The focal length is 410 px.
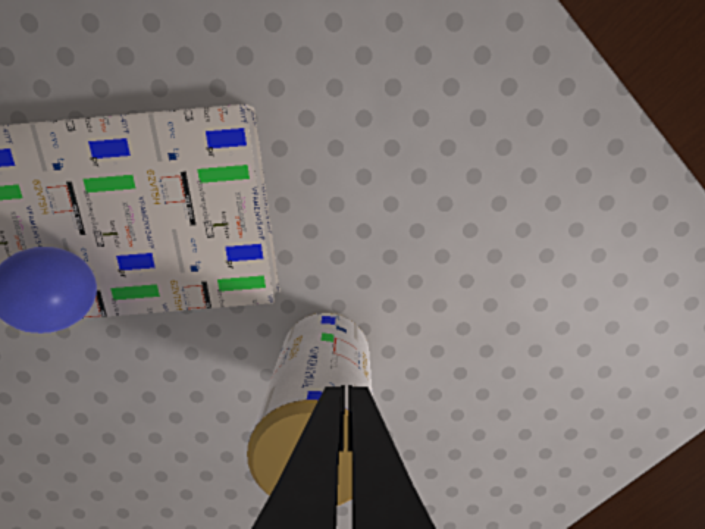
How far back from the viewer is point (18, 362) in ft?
1.075

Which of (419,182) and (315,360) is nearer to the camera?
(315,360)

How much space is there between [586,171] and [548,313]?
0.108 meters

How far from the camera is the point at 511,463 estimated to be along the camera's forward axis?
0.353 metres

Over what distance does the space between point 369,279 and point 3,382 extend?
302 millimetres

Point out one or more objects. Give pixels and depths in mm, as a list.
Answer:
- ball [41,290]: 236 mm
- book [128,203]: 271 mm
- can [298,388]: 214 mm

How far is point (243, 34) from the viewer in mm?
266

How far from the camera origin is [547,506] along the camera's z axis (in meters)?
0.365

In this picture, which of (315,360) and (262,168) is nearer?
(315,360)

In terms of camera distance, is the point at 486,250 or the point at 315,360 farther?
the point at 486,250

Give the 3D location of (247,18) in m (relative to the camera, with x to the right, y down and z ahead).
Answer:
(-0.066, -0.156, 0.263)

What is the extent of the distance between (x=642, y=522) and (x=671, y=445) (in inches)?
50.85

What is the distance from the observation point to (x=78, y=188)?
0.880ft

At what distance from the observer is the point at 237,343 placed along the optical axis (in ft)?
1.060

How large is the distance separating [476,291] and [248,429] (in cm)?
21.6

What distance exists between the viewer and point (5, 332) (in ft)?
1.053

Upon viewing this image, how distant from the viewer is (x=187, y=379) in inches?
13.06

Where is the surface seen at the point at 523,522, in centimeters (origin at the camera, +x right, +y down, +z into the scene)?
(15.3, 23.1, 36.9)
